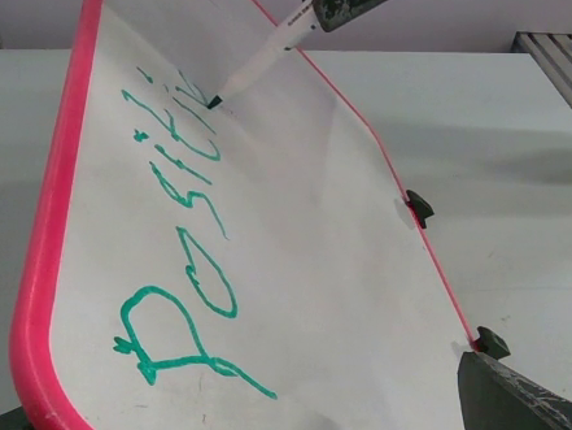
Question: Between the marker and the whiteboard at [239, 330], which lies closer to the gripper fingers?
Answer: The whiteboard

